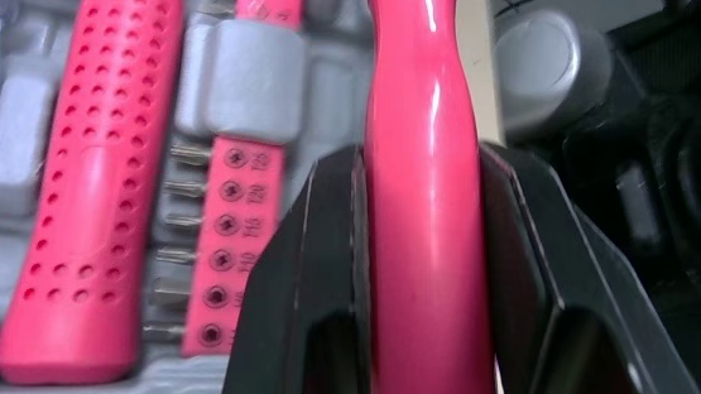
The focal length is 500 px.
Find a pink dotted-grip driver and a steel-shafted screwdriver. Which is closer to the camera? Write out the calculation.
Pink dotted-grip driver: pixel (95, 166), depth ≈ 9.3 cm
Steel-shafted screwdriver: pixel (419, 304), depth ≈ 7.1 cm
Compare the depths: 7.1 < 9.3
Closer to the camera: steel-shafted screwdriver
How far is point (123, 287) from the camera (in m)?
0.090
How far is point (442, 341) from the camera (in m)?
0.070
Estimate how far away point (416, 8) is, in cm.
9.5
